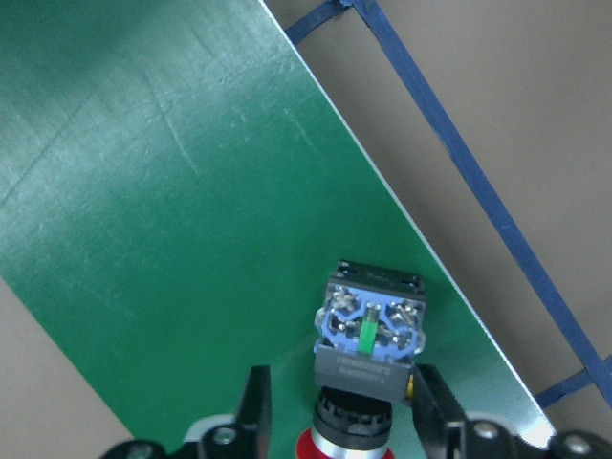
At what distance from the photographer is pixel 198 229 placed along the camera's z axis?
17.4 cm

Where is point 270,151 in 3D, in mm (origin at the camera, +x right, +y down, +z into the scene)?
(-14, -29, 167)

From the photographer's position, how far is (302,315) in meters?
0.178

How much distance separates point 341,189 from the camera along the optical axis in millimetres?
168

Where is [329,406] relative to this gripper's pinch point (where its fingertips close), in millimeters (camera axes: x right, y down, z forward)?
(-4, 3, -9)

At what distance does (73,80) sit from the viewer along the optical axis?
16.7 cm

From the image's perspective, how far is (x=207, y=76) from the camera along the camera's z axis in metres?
0.164

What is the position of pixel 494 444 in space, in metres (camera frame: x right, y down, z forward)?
(0.044, 0.051, 0.105)

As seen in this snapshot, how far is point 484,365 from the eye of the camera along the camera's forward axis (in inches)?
6.99

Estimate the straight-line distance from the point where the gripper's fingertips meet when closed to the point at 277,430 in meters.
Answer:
0.045

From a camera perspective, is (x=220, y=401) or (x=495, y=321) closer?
(x=220, y=401)

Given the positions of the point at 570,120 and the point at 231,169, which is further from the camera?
the point at 570,120

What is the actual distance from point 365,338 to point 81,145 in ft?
0.421

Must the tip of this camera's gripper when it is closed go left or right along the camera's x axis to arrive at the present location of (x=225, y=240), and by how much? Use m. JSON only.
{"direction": "left", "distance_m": 0.044}

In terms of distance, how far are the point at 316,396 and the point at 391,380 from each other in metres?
0.050

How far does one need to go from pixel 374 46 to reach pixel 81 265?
0.170m

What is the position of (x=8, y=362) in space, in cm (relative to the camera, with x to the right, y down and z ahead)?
(-18.4, 8.2, 27.1)

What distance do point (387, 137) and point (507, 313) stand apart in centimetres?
11.7

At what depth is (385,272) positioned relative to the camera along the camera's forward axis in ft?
0.553

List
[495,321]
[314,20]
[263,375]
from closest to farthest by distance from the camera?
[263,375] < [314,20] < [495,321]

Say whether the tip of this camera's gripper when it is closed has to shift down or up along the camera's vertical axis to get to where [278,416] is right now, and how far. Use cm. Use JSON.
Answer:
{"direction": "down", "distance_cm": 2.1}

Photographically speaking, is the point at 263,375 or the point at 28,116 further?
the point at 28,116

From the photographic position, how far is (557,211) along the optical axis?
233 mm

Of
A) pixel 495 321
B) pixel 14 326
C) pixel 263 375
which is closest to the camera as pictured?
pixel 263 375

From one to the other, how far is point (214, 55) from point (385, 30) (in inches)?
3.99

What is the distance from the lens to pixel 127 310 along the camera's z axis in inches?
7.15

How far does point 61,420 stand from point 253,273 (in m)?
0.194
